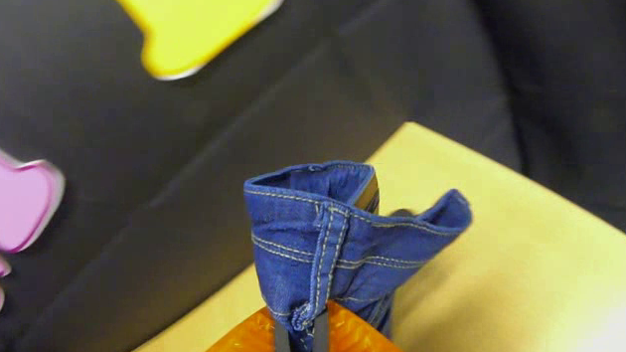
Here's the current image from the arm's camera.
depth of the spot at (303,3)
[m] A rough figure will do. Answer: 0.33 meters
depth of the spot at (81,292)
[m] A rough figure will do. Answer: 0.36 meters
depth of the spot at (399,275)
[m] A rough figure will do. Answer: 0.14 meters
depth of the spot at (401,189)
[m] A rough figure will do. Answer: 0.43 meters
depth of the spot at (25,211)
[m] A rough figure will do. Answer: 0.26 meters
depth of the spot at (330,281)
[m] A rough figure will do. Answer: 0.12 meters
